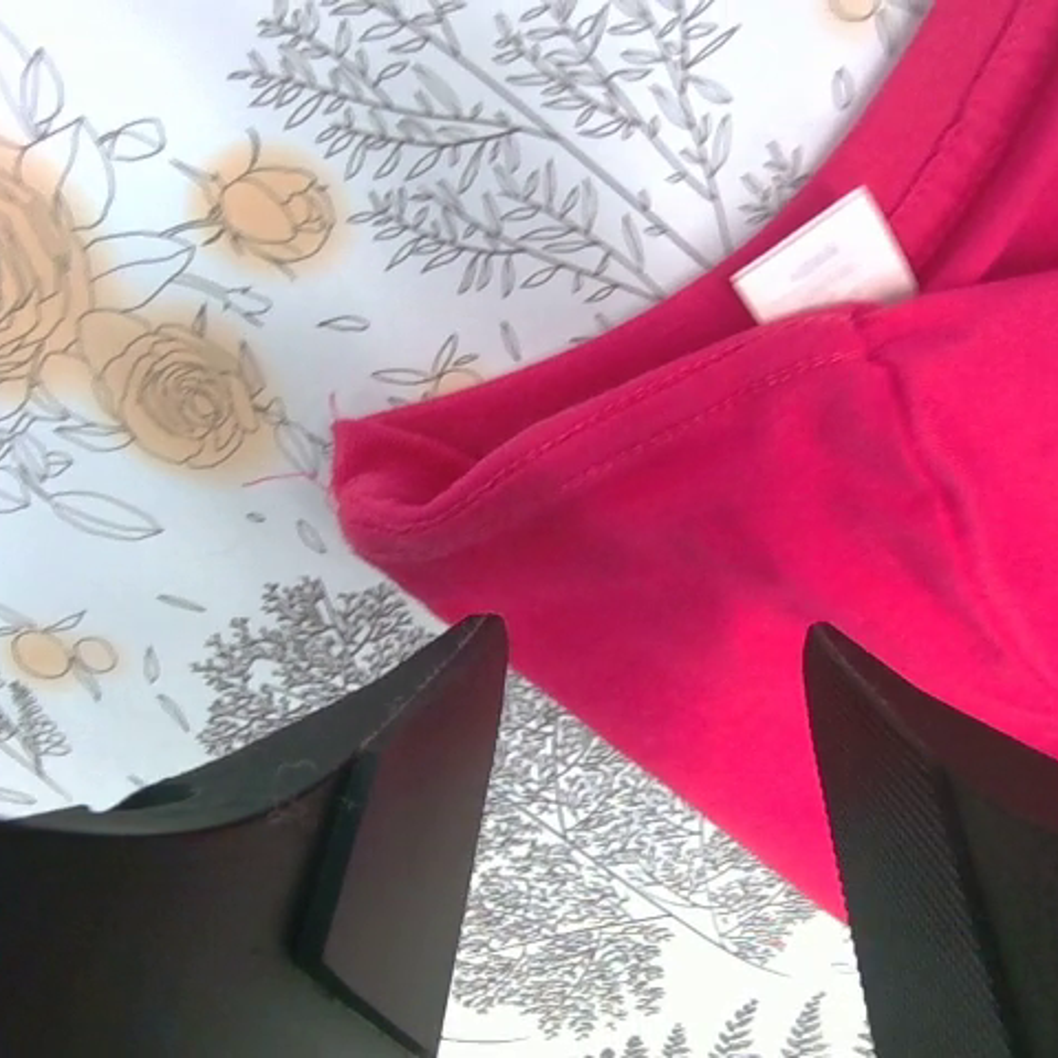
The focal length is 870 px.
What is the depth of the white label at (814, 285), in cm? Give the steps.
Actual size: about 2.7 cm
Edge pixels: (758, 321), (894, 235)
Apparent size = sqrt((894 - 758)^2 + (321 - 235)^2) = 161 px
Depth = focal length * actual size / apparent size = 870 * 2.7 / 161 = 14.6 cm
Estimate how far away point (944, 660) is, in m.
0.179
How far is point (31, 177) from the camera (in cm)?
14.8
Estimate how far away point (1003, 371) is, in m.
0.157
